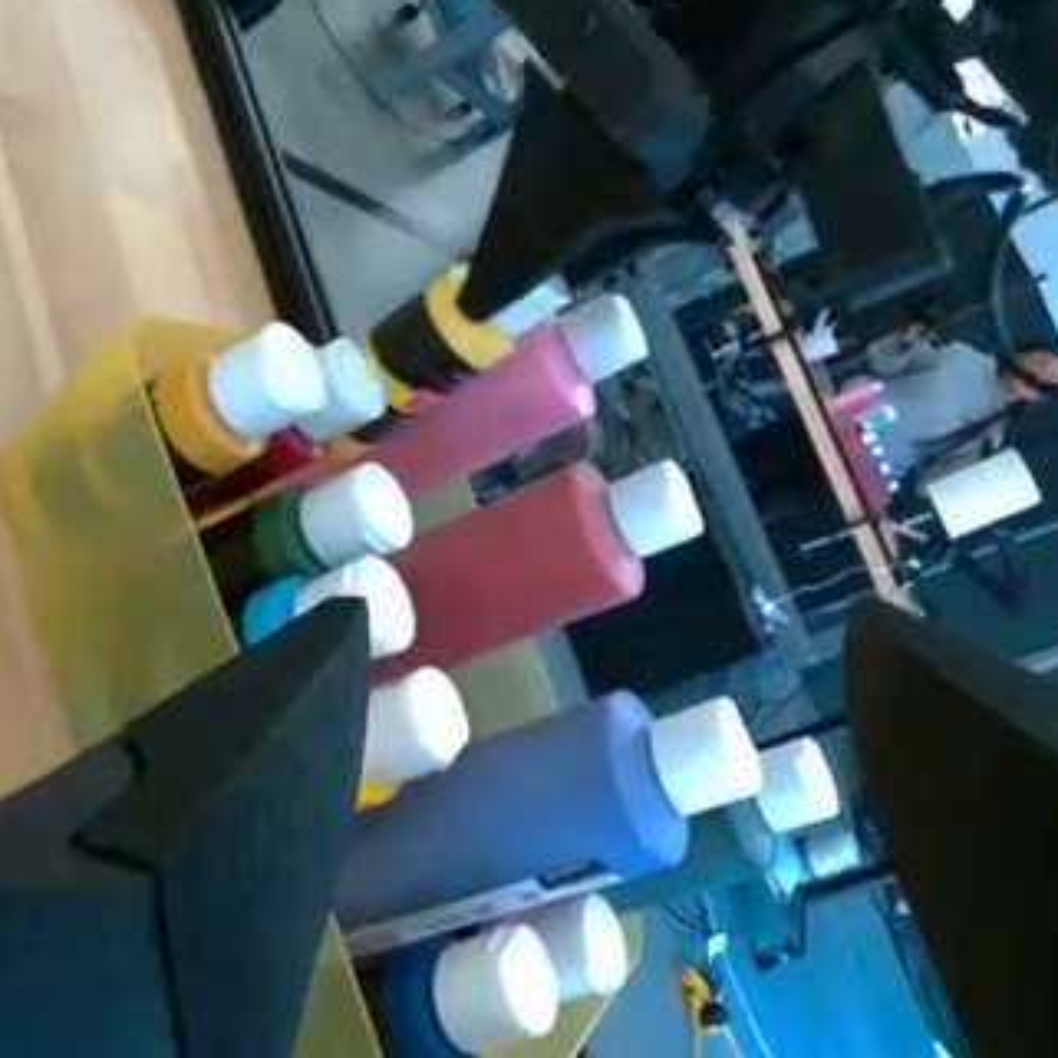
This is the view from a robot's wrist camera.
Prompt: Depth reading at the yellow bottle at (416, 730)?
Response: 0.280 metres

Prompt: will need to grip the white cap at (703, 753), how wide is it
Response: 0.028 metres

